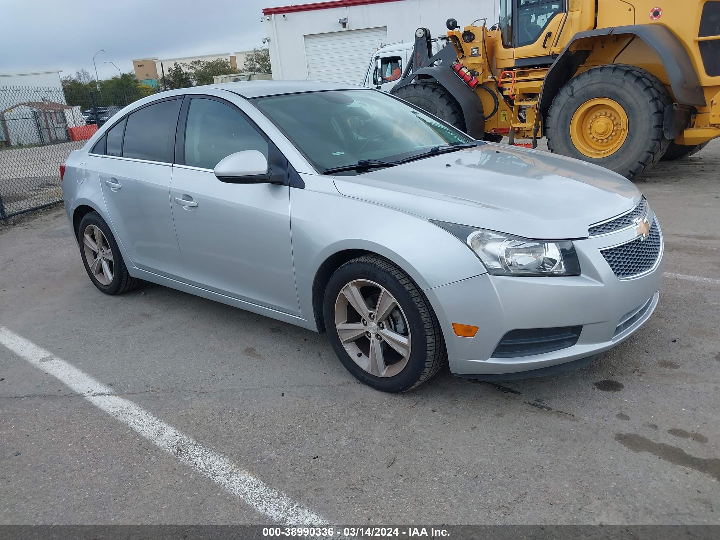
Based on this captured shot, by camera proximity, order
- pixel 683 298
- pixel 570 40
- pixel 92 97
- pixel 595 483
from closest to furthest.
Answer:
1. pixel 595 483
2. pixel 683 298
3. pixel 570 40
4. pixel 92 97

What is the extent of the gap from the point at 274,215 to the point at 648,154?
5.73m

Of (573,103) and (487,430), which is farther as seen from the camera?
(573,103)

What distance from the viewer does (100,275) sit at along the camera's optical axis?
5.08 m

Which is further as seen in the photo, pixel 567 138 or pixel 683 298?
pixel 567 138

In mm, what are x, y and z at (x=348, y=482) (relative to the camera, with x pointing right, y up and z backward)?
(-51, -905, -2521)

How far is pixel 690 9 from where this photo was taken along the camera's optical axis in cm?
691

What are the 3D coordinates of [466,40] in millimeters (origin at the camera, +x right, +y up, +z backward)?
(1663, 3596, -9250)

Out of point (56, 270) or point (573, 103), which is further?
point (573, 103)

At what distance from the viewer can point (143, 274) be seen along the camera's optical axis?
452 centimetres

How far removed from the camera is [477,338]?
8.94 feet

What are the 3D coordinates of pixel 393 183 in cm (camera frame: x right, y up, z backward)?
(18, 45, -309)

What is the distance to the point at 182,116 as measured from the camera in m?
4.08

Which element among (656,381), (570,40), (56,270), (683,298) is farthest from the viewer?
(570,40)

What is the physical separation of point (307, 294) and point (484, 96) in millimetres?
7214

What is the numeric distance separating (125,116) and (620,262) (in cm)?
375

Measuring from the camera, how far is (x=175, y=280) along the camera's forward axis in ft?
13.9

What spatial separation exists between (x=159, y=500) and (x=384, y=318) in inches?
51.9

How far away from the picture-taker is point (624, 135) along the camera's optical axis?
24.7 feet

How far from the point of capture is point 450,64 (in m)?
9.58

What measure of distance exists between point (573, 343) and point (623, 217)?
0.71 metres

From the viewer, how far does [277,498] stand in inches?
97.0

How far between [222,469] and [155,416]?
70 centimetres
